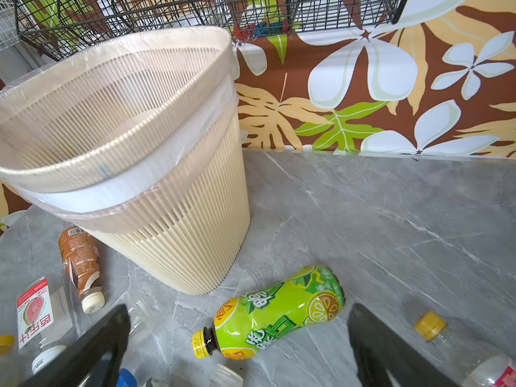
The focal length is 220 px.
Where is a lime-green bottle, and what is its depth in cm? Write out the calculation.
Pixel: (279, 312)
Endpoints: (193, 350), (338, 282)
Size in the image = √((338 - 193)² + (350 - 282)²) = 160 px
Physical size ≈ 20.5 cm
Depth = focal length · physical size / size in the image = 220 · 20.5 / 160 = 28.2 cm
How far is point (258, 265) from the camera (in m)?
0.381
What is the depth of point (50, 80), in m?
0.282
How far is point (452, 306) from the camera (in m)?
0.295
